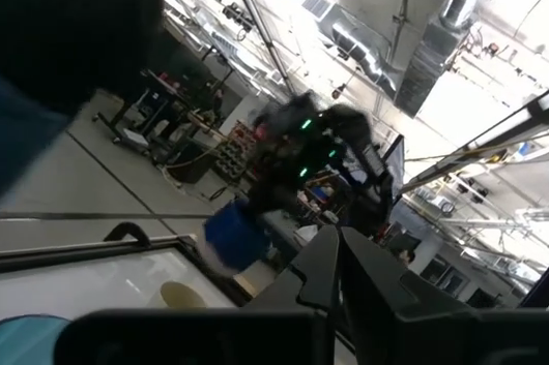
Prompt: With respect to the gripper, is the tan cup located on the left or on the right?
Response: Left.

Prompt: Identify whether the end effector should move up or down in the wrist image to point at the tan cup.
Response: Down.

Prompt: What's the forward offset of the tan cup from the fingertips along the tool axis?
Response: Roughly 258mm.

